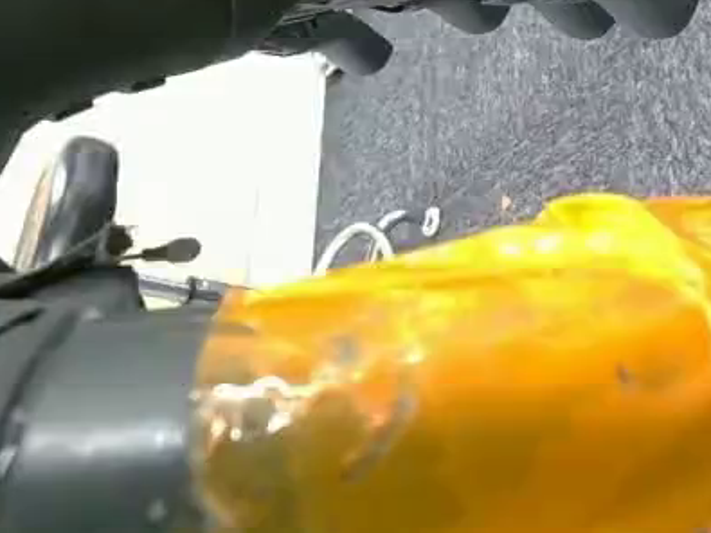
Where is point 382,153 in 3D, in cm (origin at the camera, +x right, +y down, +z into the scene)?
(2.8, -10.9, 74.9)

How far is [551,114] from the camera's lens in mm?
541

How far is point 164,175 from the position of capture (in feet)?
2.23

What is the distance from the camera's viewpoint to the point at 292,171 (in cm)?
74.5

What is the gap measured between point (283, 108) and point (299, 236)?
128 millimetres

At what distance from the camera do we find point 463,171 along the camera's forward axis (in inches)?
24.89

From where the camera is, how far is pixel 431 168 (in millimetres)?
673

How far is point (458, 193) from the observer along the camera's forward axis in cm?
63.6

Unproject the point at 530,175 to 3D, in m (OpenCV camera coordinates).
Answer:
(0.129, -0.067, 0.557)

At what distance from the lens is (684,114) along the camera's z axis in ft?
1.43

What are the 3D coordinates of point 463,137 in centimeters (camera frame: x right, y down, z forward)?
(9.1, -10.8, 63.7)

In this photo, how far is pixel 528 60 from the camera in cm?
57.2

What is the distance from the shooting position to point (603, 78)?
1.635 ft
